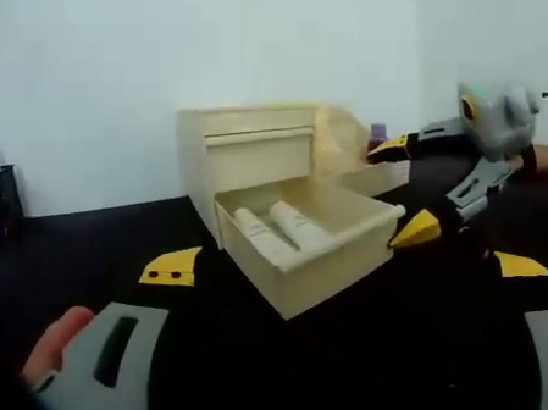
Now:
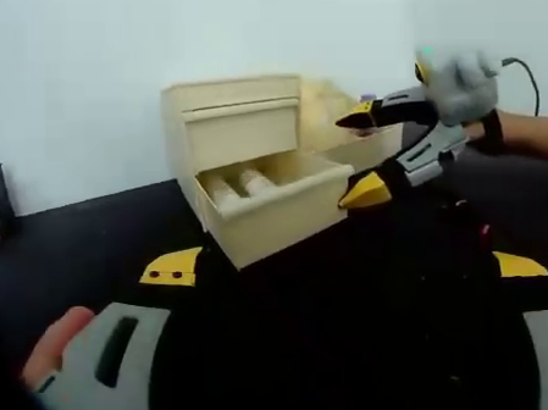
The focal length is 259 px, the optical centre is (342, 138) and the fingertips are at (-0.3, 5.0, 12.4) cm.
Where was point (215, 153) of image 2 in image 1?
[233, 176]
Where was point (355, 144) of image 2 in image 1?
[367, 171]
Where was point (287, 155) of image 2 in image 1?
[301, 180]
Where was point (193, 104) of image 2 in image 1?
[214, 130]
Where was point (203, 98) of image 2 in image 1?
[224, 124]
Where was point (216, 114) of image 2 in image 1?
[236, 140]
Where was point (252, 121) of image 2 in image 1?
[269, 148]
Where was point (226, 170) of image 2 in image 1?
[244, 192]
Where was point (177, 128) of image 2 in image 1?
[197, 151]
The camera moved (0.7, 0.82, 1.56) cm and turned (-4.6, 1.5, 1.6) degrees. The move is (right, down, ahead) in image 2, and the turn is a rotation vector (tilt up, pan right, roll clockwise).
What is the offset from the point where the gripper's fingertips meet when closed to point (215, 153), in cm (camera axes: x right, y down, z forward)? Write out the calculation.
Same point in image 1: (233, 176)
Lens distortion: too large to triangulate
Estimated depth ≈ 22.4 cm
Right of the camera ≈ -12.1 cm
Down from the camera ≈ 1.4 cm
Offset = (right, down, depth) - fingertips = (-12.1, 1.4, 22.4) - (-0.3, 5.0, 12.4) = (-11.8, -3.6, 10.0) cm
Between the fingers? no
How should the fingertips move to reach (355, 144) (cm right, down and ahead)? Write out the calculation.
Same point in image 1: (367, 171)
Lens distortion: small
With the camera's turn undone = (367, 171) rotated by (4.6, -1.5, -1.6) degrees = (361, 149)
Disparity in x = 361 - 355 = 6 px, too small to triangulate
Estimated depth ≈ 36.0 cm
Right of the camera = (x - centre x) × depth / focal length = (355 - 342) × 36.0 / 259 = 1.8 cm
Down from the camera = (y - centre y) × depth / focal length = (144 - 138) × 36.0 / 259 = 0.8 cm
Offset = (right, down, depth) - fingertips = (1.8, 0.8, 36.0) - (-0.3, 5.0, 12.4) = (2.1, -4.2, 23.6) cm
Between the fingers? no
